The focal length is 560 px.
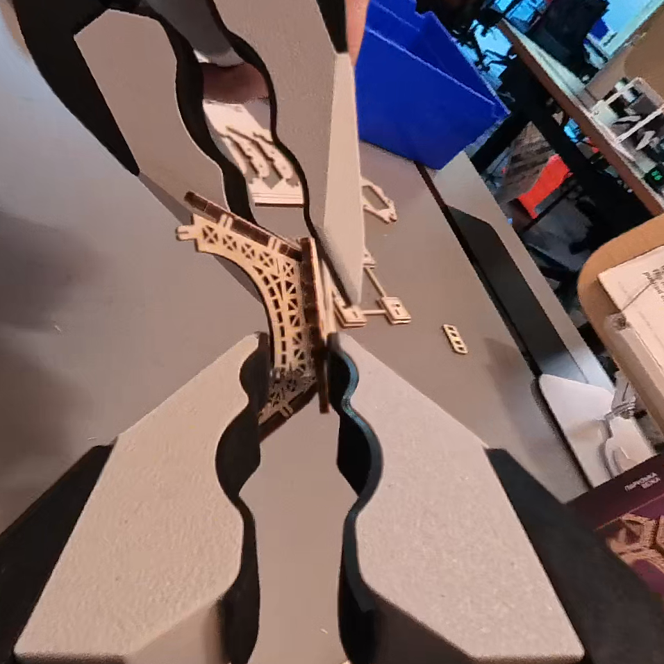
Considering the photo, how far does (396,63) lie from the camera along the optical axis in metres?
0.583

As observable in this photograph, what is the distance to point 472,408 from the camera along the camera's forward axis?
452mm

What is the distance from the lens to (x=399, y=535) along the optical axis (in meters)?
0.076

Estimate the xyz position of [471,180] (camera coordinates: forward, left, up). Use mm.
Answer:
(840, -194, 206)

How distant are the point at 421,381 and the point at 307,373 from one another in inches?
11.62

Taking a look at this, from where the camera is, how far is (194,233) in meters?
0.138

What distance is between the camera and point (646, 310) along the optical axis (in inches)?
17.75

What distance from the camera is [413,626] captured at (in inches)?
2.52

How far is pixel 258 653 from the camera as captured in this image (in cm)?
22.1

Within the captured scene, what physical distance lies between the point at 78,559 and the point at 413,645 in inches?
1.75

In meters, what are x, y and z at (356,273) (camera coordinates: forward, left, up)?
(0.164, -0.006, 0.015)

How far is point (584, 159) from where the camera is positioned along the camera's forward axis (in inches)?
78.91

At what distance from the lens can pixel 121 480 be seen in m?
0.083

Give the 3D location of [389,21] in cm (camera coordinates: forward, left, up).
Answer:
(78.4, -7.0, 39.7)
